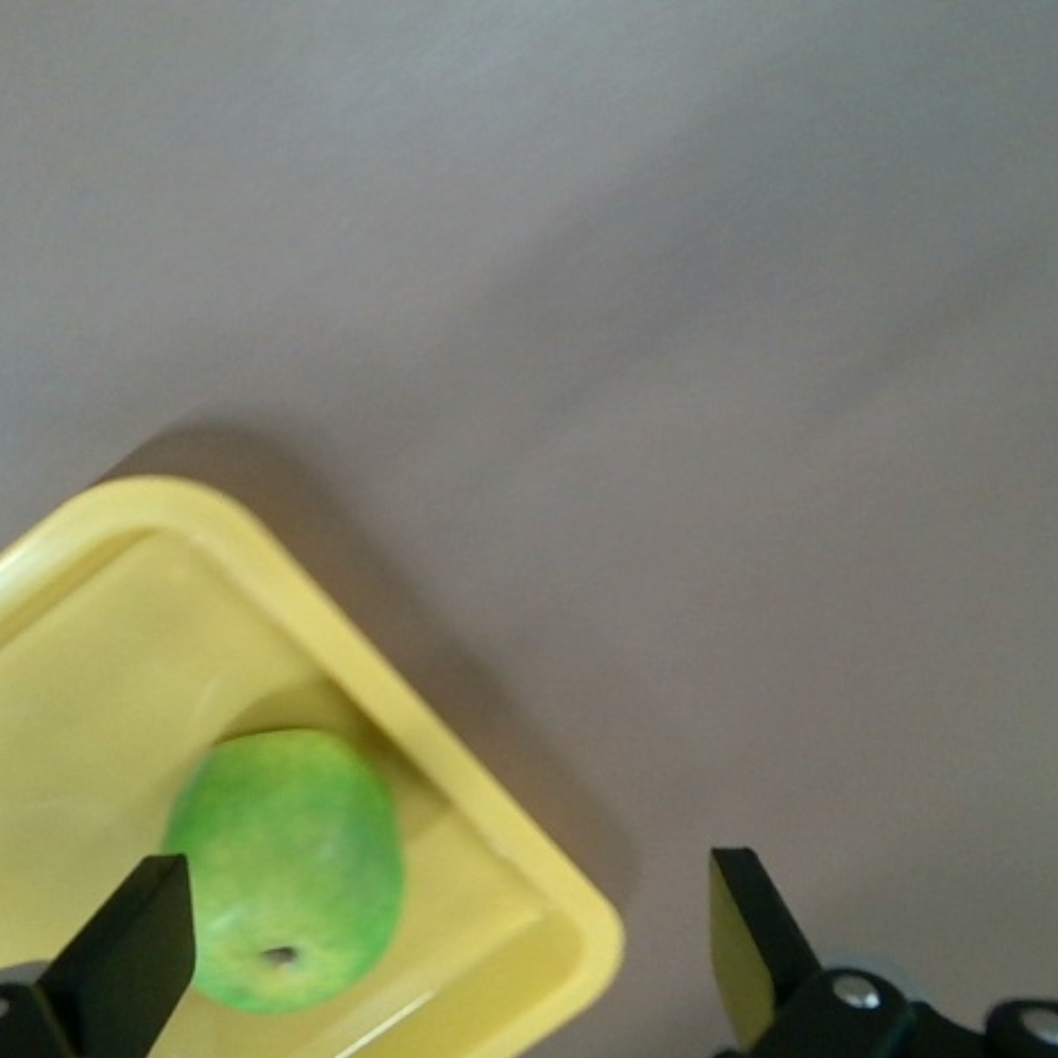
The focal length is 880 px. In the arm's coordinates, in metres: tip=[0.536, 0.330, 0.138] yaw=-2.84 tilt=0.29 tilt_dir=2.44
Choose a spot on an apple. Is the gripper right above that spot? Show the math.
Apple: at (284, 823)
Where the gripper would land: (404, 581)
Error right in the picture ≈ -0.041 m
Error up in the picture ≈ -0.048 m
Picture right, in the arm's axes = (cos(yaw), sin(yaw)) = (cos(-2.84), sin(-2.84)) = (-0.955, -0.297)
Picture up, in the arm's axes = (-sin(yaw), cos(yaw)) = (0.297, -0.955)
Move = error right × picture right + error up × picture up = -0.041 × (-0.955, -0.297) + (-0.048) × (0.297, -0.955) = (0.025, 0.058) m
Goal = tip + move = (0.536, 0.330) + (0.025, 0.058) = (0.561, 0.388) m
Length of the move = √(0.025² + 0.058²) = 0.063 m
Lined up (within 0.02 m)? 0.063 ≥ 0.02, so no
